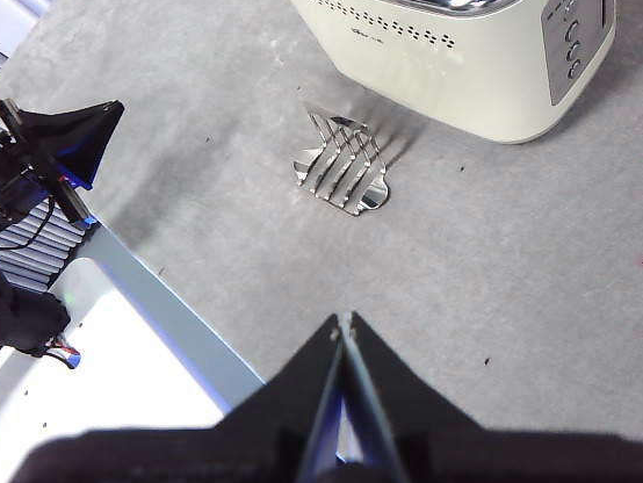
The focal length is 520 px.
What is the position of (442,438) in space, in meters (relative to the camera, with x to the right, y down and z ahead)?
(0.013, 0.021, 0.057)

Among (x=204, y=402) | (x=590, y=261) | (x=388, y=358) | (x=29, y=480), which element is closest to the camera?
(x=29, y=480)

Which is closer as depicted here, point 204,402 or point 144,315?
point 204,402

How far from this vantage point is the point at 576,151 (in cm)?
41.2

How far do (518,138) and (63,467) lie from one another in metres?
0.413

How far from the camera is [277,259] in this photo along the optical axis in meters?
0.507

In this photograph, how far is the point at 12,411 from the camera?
59.4 cm

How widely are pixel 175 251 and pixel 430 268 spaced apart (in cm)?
27.9

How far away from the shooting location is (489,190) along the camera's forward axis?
1.424 ft

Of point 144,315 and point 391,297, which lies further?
point 144,315

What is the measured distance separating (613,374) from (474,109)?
0.696ft

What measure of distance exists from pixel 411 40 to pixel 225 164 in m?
0.286

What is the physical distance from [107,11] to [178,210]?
0.392m

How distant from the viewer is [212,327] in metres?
0.514

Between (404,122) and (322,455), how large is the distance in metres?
0.435

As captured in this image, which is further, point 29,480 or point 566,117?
point 566,117

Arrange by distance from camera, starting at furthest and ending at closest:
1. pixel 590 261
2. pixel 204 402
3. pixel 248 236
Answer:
pixel 248 236 > pixel 204 402 > pixel 590 261

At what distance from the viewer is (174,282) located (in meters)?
0.553

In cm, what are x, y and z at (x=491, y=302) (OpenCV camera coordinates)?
(13.3, 4.8, 40.5)

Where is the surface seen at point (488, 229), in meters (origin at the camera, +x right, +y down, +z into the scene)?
(0.137, -0.010, 0.425)

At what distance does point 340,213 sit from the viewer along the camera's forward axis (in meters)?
0.493

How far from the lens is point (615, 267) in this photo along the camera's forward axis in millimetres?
373

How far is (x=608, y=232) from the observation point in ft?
1.255
